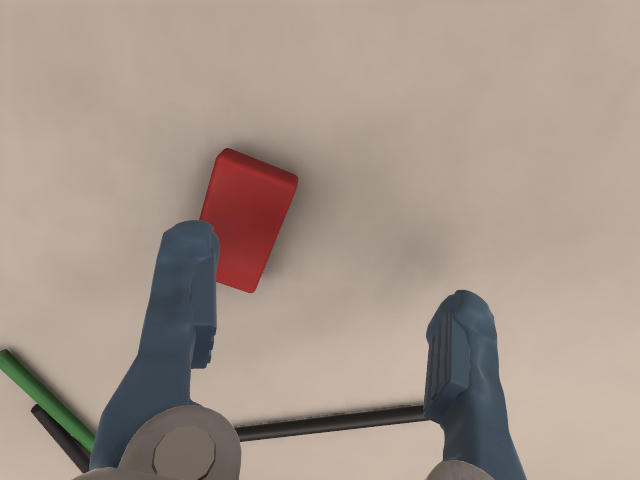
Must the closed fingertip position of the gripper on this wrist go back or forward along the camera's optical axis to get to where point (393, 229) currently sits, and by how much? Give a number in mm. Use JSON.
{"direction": "forward", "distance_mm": 19}

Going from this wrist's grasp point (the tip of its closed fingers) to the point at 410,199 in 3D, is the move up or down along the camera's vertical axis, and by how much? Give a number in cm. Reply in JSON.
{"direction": "up", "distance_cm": 2.9}

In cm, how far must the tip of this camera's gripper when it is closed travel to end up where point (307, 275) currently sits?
3.2

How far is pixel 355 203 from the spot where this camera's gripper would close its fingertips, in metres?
0.032

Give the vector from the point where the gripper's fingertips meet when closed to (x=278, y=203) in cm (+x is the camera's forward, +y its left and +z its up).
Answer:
(0.2, 1.7, 2.6)

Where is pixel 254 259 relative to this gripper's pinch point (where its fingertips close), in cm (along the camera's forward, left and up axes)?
(1.4, 2.7, 0.7)

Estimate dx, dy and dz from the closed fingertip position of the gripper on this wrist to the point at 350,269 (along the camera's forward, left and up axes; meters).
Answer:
(0.029, -0.009, 0.002)

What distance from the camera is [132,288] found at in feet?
0.525

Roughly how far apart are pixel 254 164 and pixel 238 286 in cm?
4.9

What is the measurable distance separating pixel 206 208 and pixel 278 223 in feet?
0.083

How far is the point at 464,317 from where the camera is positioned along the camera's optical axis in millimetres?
109

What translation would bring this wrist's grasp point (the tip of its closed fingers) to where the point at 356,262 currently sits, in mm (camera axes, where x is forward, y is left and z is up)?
(27, -12, 5)

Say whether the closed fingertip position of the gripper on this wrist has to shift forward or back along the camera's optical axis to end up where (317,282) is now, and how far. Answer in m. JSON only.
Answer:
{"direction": "forward", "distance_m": 0.033}

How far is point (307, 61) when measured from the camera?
0.372ft

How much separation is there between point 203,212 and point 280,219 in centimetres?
2.7

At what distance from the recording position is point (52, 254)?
0.153 m

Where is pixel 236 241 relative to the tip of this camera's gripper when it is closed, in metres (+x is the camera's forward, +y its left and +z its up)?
(0.010, 0.033, 0.013)

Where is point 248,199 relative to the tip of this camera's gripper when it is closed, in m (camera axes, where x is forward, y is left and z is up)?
(0.002, 0.027, 0.028)

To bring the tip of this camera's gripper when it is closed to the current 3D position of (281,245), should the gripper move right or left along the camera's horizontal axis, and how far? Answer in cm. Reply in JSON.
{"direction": "left", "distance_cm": 1.9}

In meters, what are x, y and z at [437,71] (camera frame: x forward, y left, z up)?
(0.113, -0.036, 0.052)
